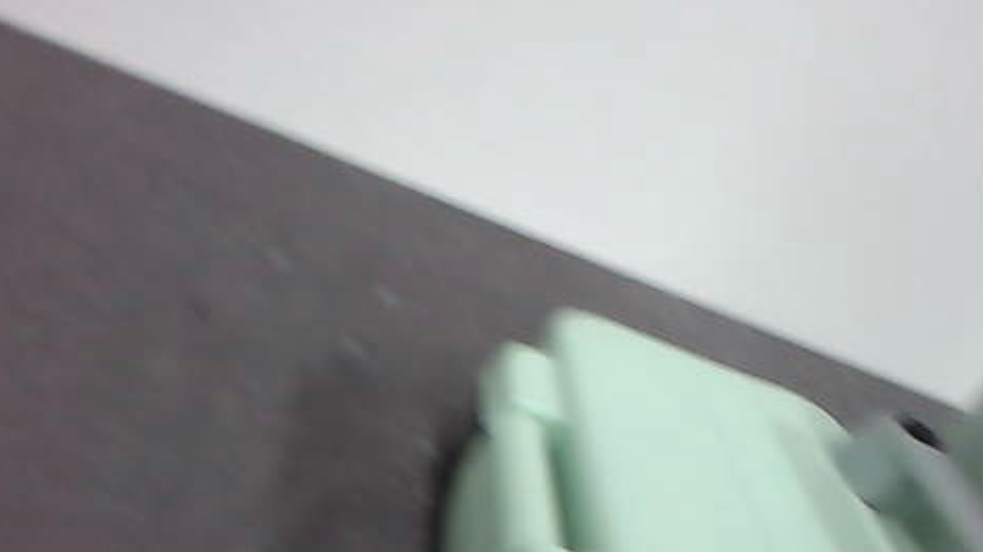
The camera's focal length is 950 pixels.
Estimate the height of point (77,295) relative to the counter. 0.0 centimeters
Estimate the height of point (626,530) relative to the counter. 8.7 centimeters
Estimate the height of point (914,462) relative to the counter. 12.1 centimeters
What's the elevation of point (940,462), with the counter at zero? 12.6 centimeters
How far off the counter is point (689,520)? 8.8 centimeters
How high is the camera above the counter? 24.9 centimeters
